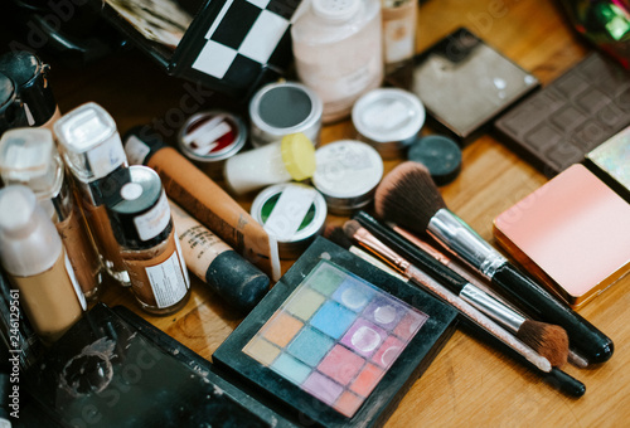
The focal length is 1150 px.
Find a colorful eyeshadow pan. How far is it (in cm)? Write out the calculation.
Location: (335, 336)
Edge pixels: (245, 353), (425, 315)
Span in pixels = √((425 - 245)² + (353 - 315)²) = 184 px
Physical span ≈ 9.8 cm
Distance = focal length · physical span / span in pixels = 1150 · 9.8 / 184 = 61.2 cm
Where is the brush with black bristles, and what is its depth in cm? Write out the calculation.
Location: (473, 249)
Edge pixels: (384, 179), (609, 358)
Span in pixels = √((609 - 384)² + (358 - 179)²) = 288 px
Physical span ≈ 16.2 cm
Distance = focal length · physical span / span in pixels = 1150 · 16.2 / 288 = 64.7 cm
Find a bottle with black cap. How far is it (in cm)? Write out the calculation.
Location: (146, 238)
Edge pixels: (125, 168), (170, 312)
Span in pixels = √((170 - 125)² + (312 - 168)²) = 151 px
Physical span ≈ 7.7 cm
Distance = focal length · physical span / span in pixels = 1150 · 7.7 / 151 = 58.6 cm
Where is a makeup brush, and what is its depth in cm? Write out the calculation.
Location: (465, 311)
Edge pixels: (344, 225), (581, 394)
Span in pixels = √((581 - 344)² + (394 - 225)²) = 291 px
Physical span ≈ 15.8 cm
Distance = focal length · physical span / span in pixels = 1150 · 15.8 / 291 = 62.4 cm
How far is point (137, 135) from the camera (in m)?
0.683
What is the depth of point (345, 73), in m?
0.708
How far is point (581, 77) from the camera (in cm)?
72.4
